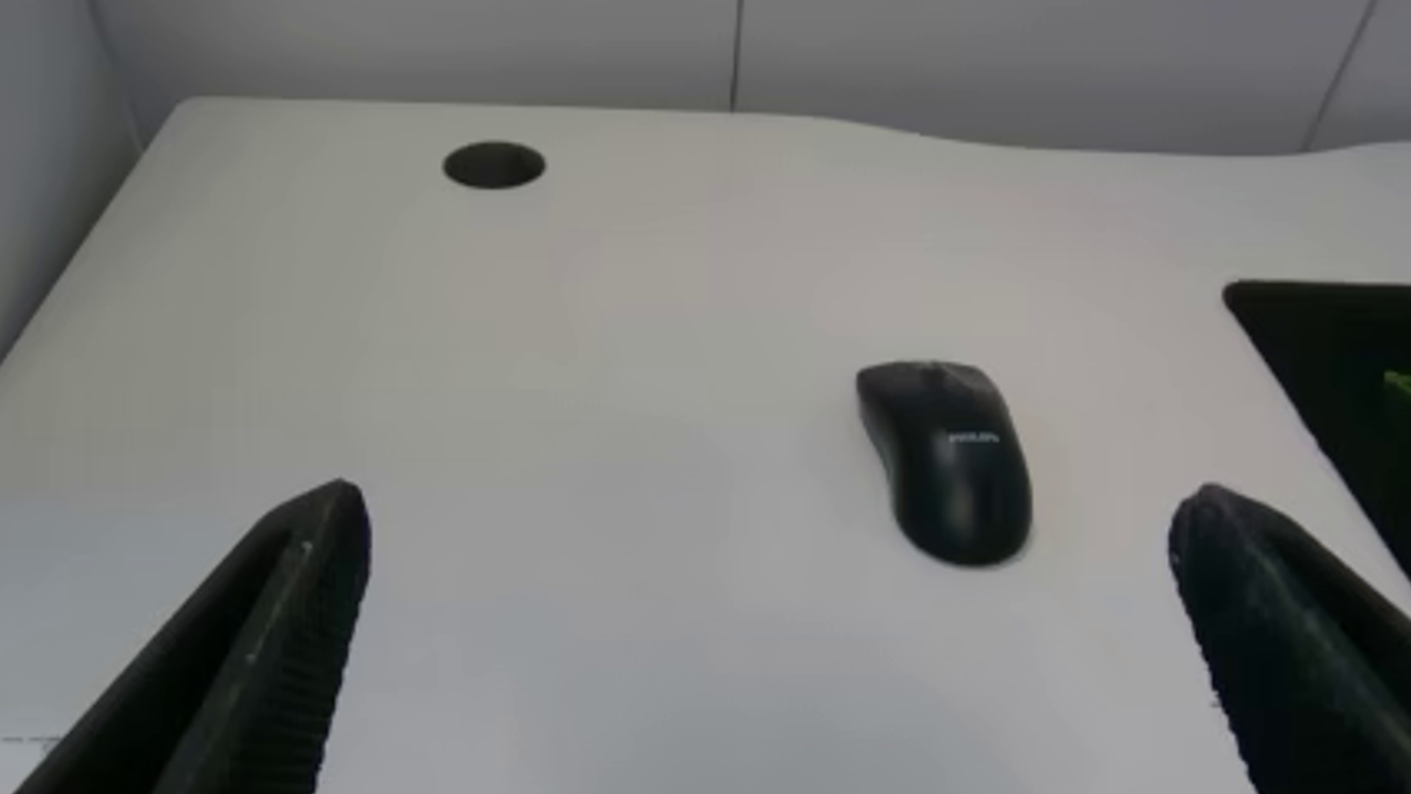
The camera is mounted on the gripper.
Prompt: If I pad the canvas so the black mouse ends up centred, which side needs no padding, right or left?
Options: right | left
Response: left

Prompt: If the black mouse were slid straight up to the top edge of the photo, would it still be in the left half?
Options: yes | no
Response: no

